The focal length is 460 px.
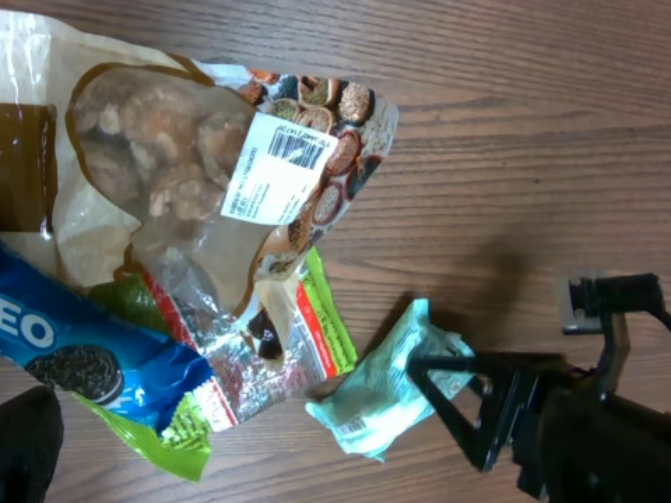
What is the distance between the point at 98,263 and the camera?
0.731 ft

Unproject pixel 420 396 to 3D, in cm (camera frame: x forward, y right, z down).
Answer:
(31.6, 5.7, 9.9)

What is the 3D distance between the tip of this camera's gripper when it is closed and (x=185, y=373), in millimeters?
159

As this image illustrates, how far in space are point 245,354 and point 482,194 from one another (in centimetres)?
20.1

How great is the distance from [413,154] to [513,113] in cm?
7.8

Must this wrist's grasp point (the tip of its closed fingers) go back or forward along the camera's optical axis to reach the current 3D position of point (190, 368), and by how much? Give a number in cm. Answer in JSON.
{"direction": "forward", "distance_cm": 14.1}

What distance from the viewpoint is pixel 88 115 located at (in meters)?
0.22

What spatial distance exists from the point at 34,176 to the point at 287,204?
0.15 m

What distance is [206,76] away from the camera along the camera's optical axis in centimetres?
20.5

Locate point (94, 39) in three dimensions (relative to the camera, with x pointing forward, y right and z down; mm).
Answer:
(229, -128, -112)

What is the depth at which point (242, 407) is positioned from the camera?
28.3cm

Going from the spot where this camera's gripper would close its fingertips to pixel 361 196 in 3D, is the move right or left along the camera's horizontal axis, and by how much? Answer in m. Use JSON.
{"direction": "right", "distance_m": 0.026}

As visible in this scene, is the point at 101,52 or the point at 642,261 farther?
the point at 642,261

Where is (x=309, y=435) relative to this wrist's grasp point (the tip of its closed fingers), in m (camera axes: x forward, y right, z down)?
(0.264, -0.012, 0.112)

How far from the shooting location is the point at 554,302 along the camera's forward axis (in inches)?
15.36

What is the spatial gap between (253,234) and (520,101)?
0.733 ft

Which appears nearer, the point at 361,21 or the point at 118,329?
the point at 118,329

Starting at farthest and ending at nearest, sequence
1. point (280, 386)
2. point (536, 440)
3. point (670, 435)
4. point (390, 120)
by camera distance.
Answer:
point (280, 386), point (670, 435), point (390, 120), point (536, 440)

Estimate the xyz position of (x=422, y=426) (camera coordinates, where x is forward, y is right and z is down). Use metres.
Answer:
(0.391, 0.073, 0.149)

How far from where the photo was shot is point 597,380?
26.6 cm

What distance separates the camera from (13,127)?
22.8cm

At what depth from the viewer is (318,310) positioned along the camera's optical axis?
296 mm

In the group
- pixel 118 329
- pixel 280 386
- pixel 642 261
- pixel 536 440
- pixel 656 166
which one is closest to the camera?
pixel 536 440

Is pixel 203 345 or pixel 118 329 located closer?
pixel 118 329

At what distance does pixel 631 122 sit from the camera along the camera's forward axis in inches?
14.02

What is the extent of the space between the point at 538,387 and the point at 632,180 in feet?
0.70

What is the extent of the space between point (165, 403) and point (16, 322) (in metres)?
0.08
